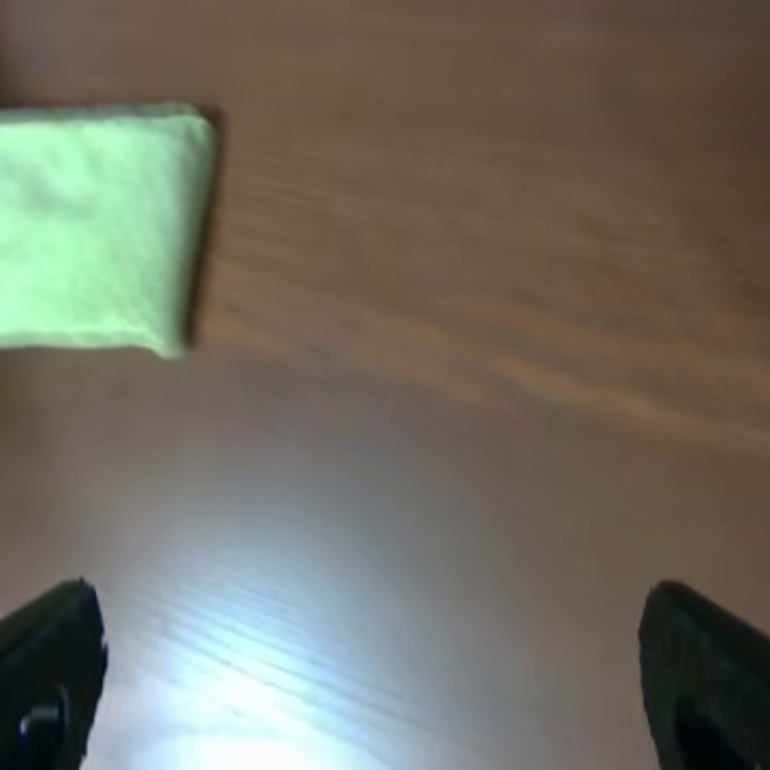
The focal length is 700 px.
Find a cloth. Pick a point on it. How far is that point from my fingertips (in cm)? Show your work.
Where the fingertips would meet: pixel (360, 636), depth: about 9.5 cm
Cloth: pixel (41, 217), depth: about 35.1 cm
Ahead = object depth - fingertip depth = 35.1 - 9.5 = 25.6 cm
Right of the fingertips: about -16.2 cm
Down from the fingertips: about -11.9 cm
Straight-line distance = sqrt(ahead^2 + right^2 + down^2) = sqrt(25.6^2 + (-16.2)^2 + (-11.9)^2) = 32.5 cm
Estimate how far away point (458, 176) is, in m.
0.345
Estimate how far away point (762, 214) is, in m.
0.311
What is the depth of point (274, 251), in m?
0.364
